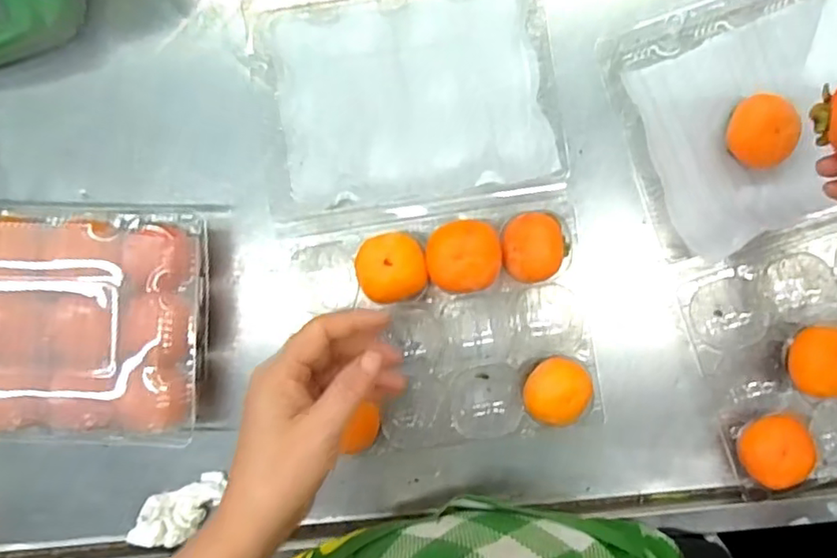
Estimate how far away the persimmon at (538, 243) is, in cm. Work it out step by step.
Edges: (532, 211), (532, 284)
Physical span ≈ 5.3 cm
Span in pixels = 284 − 211 = 73 px
Focal length ≈ 600 px
Depth = focal length × physical span / span in pixels = 600 × 5.3 / 73 = 43.6 cm
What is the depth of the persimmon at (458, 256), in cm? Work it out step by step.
Edges: (425, 256), (502, 256)
Physical span ≈ 5.6 cm
Span in pixels = 502 − 425 = 77 px
Depth = focal length × physical span / span in pixels = 600 × 5.6 / 77 = 43.6 cm
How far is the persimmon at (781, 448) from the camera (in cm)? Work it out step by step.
Edges: (736, 452), (817, 453)
Physical span ≈ 6.0 cm
Span in pixels = √((817 − 736)² + (453 − 452)²) = 81 px
Depth = focal length × physical span / span in pixels = 600 × 6.0 / 81 = 44.4 cm
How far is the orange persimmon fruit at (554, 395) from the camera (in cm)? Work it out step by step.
Edges: (522, 391), (594, 391)
Physical span ≈ 5.4 cm
Span in pixels = 594 − 522 = 72 px
Depth = focal length × physical span / span in pixels = 600 × 5.4 / 72 = 45.0 cm
